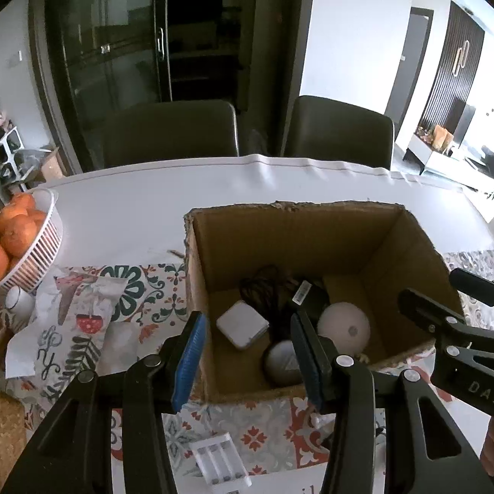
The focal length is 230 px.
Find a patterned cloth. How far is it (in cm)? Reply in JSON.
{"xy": [274, 436], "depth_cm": 20.9}
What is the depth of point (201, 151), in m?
0.52
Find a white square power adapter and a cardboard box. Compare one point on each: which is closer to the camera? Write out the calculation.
White square power adapter: at (241, 323), depth ≈ 24.5 cm
Cardboard box: at (368, 251), depth ≈ 27.5 cm
Comparison: 24.5 < 27.5
Answer: white square power adapter
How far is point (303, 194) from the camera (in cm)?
44.5
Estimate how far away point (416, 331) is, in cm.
20.6
